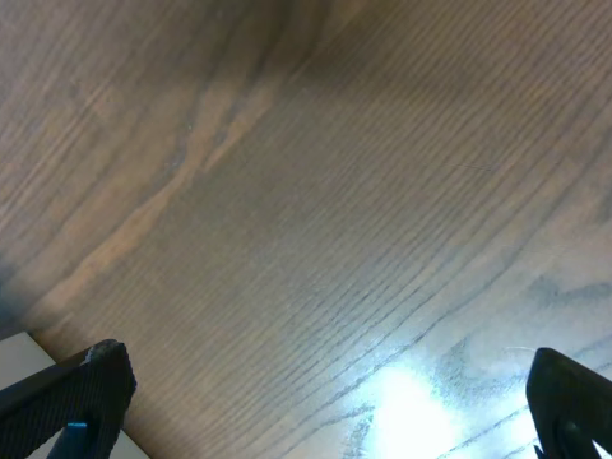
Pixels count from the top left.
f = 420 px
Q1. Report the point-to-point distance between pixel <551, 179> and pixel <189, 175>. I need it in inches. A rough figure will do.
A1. 8 in

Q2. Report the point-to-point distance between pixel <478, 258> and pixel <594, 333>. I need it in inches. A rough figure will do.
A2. 3 in

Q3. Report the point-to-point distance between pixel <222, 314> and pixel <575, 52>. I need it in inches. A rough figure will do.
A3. 10 in

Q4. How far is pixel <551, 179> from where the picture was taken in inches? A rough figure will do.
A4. 9 in

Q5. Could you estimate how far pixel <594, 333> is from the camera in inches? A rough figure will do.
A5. 9 in

